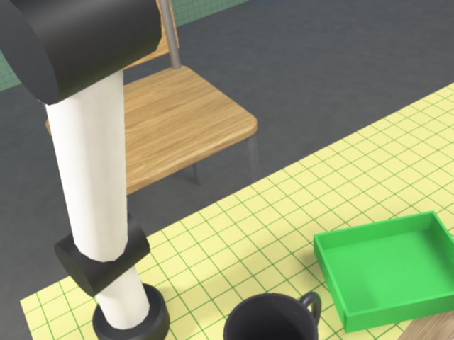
[request] Need depth of point (427, 336) from the camera. [inches]
[reply] 19.8 inches, roughly.
[request] how far the tray at (388, 270) from point (176, 248)
[inches]
[reply] About 10.0 inches apart.
[request] Is the tray at (388, 270) less than 9 inches out from the lens? True or false?
[reply] False
[request] Compare the depth of point (123, 314) and point (297, 49). Which is farther?
[reply] It would be point (297, 49).
[request] What is the depth value of point (320, 31)? [inches]
[reply] Somewhere near 101.8 inches.
[request] Of point (318, 78) and point (345, 236), which one is farther from the camera?
[reply] Point (318, 78) sits farther back.
[request] What is the distance between the camera and point (176, 248)? [inches]
[reply] Point (176, 248) sits about 24.9 inches away.
